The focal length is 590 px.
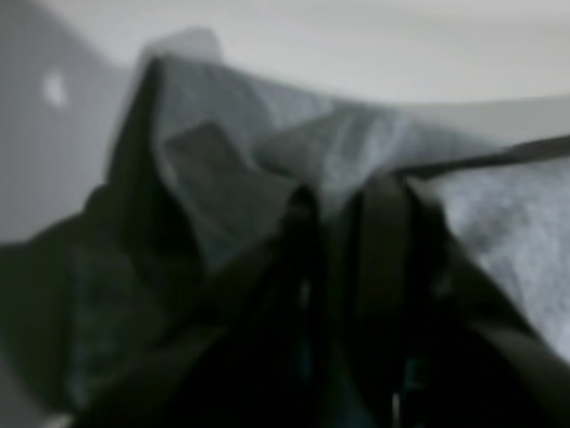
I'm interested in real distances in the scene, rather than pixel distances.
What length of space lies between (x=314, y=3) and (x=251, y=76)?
0.032m

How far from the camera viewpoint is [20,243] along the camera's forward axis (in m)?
0.166

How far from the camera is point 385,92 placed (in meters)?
0.197

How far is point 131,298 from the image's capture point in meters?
0.173

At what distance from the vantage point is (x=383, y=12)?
0.638ft

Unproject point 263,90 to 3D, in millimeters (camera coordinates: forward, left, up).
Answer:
(179, 6, 36)

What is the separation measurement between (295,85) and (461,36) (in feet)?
0.208

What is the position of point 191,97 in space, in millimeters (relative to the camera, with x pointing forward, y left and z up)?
(172, 25, 32)

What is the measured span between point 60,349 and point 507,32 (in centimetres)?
17.9

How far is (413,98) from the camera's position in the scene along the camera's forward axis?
20.0 centimetres

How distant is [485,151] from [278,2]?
0.085 meters

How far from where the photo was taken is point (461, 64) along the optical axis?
0.669ft

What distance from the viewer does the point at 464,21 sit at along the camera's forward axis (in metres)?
0.203

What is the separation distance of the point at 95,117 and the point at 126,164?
0.048ft

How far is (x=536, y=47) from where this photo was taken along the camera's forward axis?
0.212 metres

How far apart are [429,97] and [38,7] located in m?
0.119

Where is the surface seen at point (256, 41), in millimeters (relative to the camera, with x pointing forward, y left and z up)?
(182, 8, 51)

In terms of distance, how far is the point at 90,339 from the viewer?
171mm
